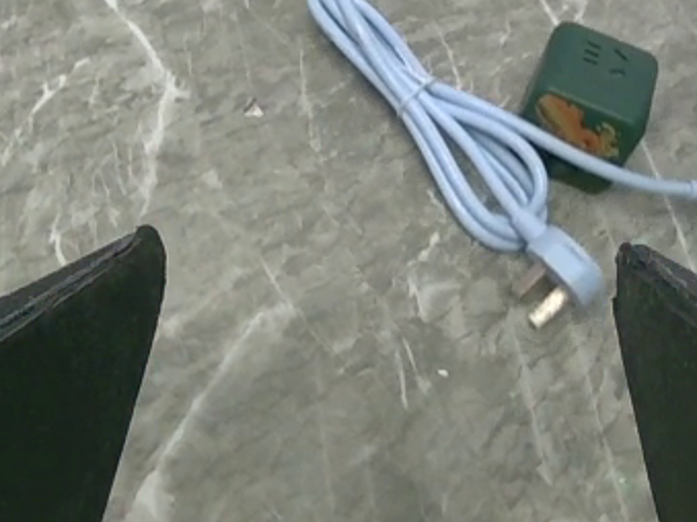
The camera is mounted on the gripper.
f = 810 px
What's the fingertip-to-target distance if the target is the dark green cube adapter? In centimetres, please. 26.7
